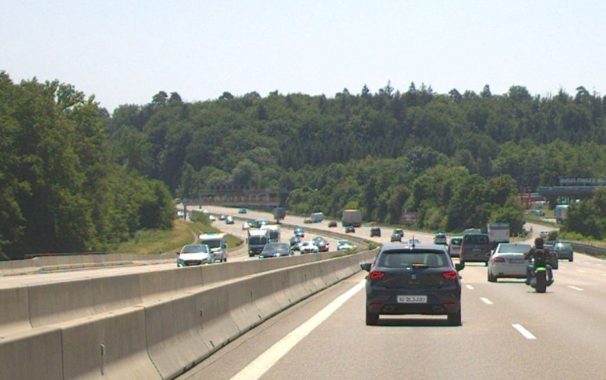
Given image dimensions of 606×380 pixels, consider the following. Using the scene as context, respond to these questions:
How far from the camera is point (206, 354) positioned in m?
27.6

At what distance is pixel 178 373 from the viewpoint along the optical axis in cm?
2442

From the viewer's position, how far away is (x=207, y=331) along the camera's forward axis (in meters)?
28.9

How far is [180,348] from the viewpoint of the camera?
25.5 metres

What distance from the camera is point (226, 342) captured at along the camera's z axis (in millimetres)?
30961

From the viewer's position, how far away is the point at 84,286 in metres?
33.1

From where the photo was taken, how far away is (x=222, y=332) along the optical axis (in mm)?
30822

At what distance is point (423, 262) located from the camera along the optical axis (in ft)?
131

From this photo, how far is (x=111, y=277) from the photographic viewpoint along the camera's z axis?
3582 centimetres
